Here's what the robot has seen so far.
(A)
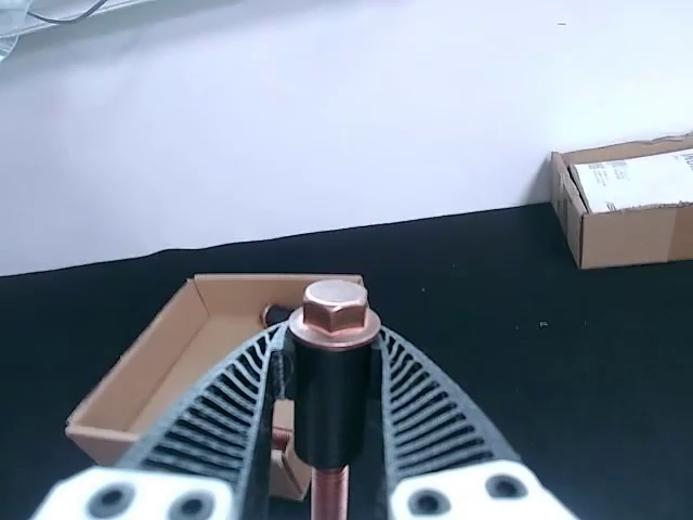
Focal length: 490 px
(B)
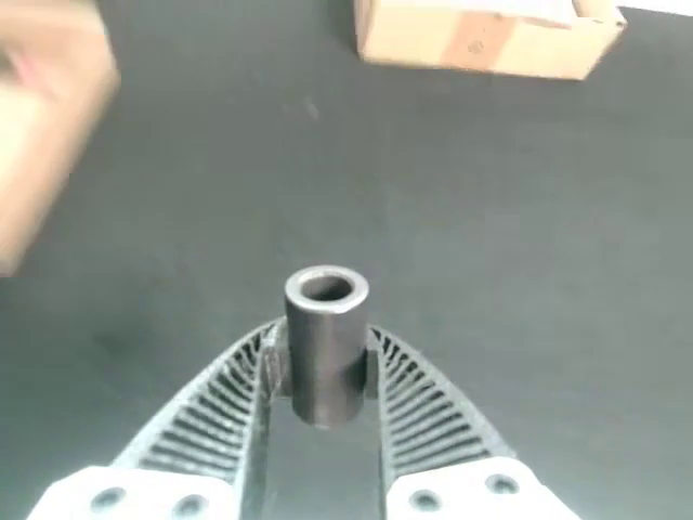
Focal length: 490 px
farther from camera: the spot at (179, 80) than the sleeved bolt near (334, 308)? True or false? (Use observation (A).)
True.
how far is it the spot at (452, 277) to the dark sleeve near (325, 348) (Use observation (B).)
177 mm.
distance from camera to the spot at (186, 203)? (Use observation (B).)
263 mm.
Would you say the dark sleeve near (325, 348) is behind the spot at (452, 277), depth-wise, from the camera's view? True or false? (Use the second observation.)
False.
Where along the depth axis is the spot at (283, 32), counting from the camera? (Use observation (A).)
412 mm.
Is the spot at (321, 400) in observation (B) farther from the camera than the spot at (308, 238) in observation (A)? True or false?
False.
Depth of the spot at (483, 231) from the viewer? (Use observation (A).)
459 mm.
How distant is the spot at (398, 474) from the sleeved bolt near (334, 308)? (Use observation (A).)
42 mm.
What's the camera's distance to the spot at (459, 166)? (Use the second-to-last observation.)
466 mm.
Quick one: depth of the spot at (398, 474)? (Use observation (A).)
83 mm.
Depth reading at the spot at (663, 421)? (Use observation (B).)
262 mm.
